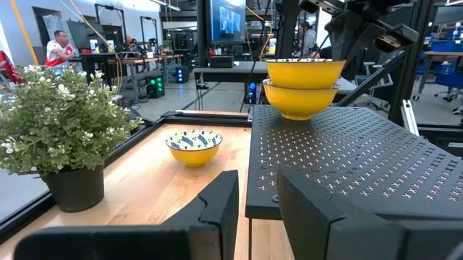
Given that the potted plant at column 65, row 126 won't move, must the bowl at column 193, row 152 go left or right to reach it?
left
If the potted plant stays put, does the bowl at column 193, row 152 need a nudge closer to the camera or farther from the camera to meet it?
closer
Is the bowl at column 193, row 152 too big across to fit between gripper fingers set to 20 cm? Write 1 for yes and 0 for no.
0
